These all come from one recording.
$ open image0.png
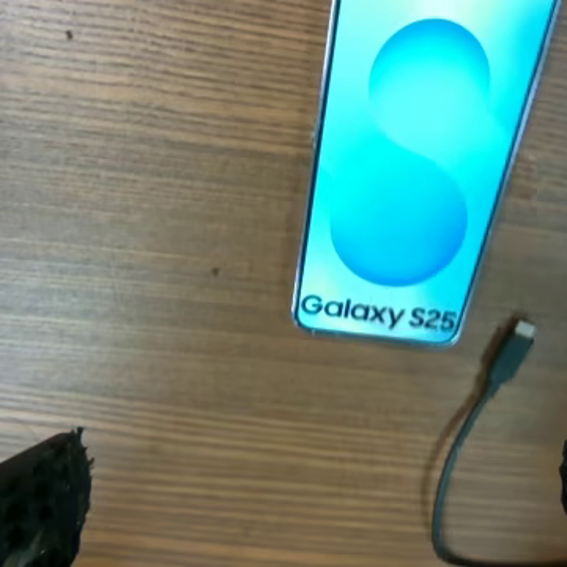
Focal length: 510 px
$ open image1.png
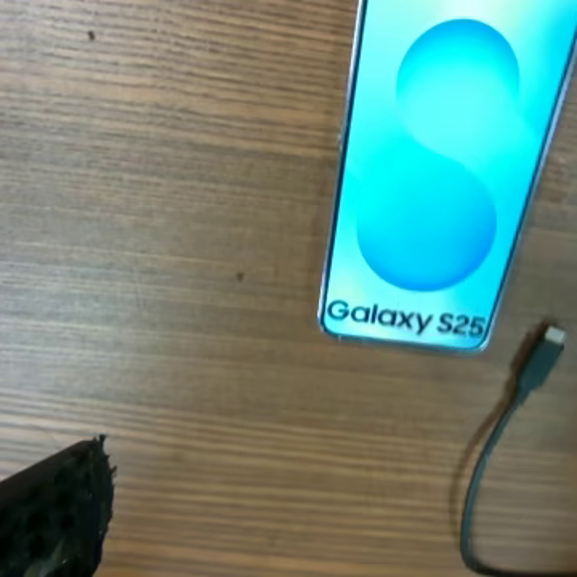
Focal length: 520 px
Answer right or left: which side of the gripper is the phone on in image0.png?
Right

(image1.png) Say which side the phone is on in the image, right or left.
Right

